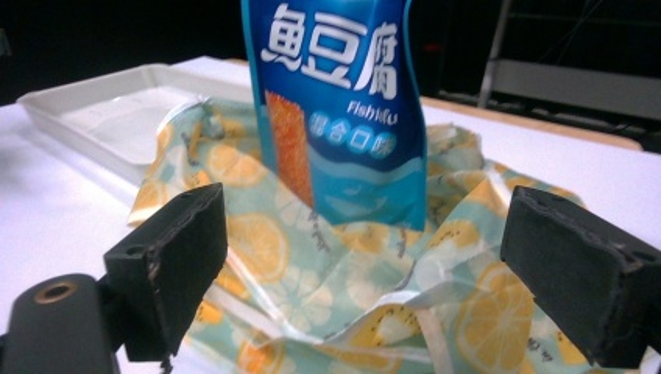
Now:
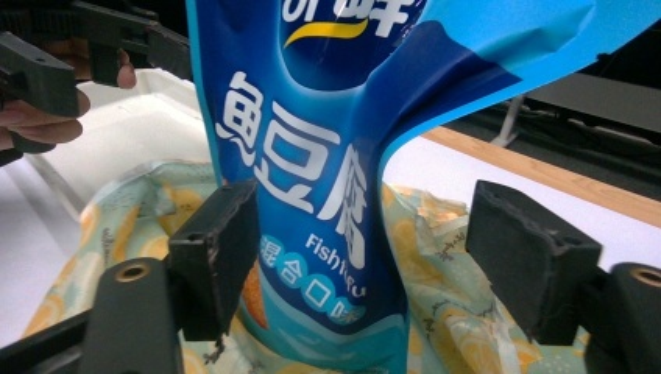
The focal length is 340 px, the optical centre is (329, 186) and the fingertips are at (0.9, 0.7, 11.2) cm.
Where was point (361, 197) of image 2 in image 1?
[390, 49]
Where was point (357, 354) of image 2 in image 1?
[388, 202]
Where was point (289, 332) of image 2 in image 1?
[333, 194]
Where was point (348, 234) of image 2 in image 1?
[381, 81]
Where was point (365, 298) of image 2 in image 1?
[396, 126]
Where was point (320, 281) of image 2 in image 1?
[361, 129]
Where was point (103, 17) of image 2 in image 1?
out of view
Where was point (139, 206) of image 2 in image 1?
[199, 125]
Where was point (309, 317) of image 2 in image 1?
[353, 163]
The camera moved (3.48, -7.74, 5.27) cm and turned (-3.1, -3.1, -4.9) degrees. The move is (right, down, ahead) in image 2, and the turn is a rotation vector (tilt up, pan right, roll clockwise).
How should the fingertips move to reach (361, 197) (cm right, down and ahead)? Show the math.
In image 1: (390, 49)
Lens distortion: small
Without the rotation = (390, 49) rotated by (3.1, 3.1, 4.9) degrees = (424, 32)
Shift in y = 32 - 197 = -165 px
Pixels from centre = 32 - 186 = -154 px
Depth = (focal length · move down - pixels from centre · move ahead) / shift = (340 · (-7.74) - (-154) · 5.27) / (-165) = (-2631.6 - (-811.58)) / (-165) = -1820.02 / (-165) = 11.0 cm
Right of the camera = (x - centre x) · depth / focal length = (361 - 329) · 11.0 / 340 = 1.0 cm
Down from the camera = (y - centre y) · depth / focal length = (197 - 186) · 11.0 / 340 = 0.4 cm
From the fingertips = (right, down, depth) - fingertips = (1.0, 0.4, 11.0) - (0.9, 0.7, 11.2) = (0.1, -0.3, -0.2) cm
Would closing now pinch that exact spot? yes
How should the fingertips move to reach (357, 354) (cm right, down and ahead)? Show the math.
In image 1: (388, 202)
Lens distortion: small
Without the rotation = (388, 202) rotated by (3.1, 3.1, 4.9) degrees = (406, 190)
Shift in y = 190 - 354 = -164 px
Pixels from centre = 190 - 186 = 4 px
Depth = (focal length · move down - pixels from centre · move ahead) / shift = (340 · (-7.74) - 4 · 5.27) / (-164) = (-2631.6 - 21.08) / (-164) = -2652.68 / (-164) = 16.2 cm
Right of the camera = (x - centre x) · depth / focal length = (357 - 329) · 16.2 / 340 = 1.3 cm
Down from the camera = (y - centre y) · depth / focal length = (354 - 186) · 16.2 / 340 = 8.0 cm
From the fingertips = (right, down, depth) - fingertips = (1.3, 8.0, 16.2) - (0.9, 0.7, 11.2) = (0.4, 7.3, 5.0) cm
Would closing now pinch that exact spot? no
